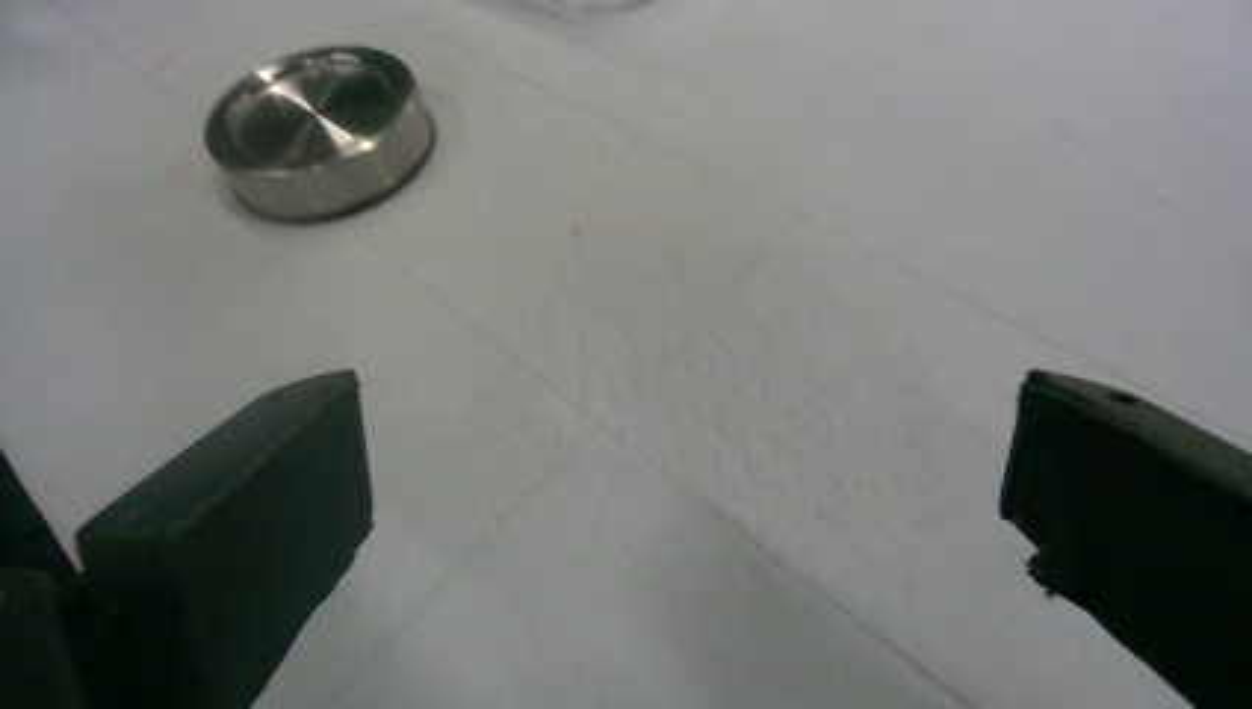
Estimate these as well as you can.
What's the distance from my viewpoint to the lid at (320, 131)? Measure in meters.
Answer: Roughly 0.212 meters from the viewpoint.
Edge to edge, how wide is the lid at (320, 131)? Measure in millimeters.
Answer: My estimate is 67 millimeters.
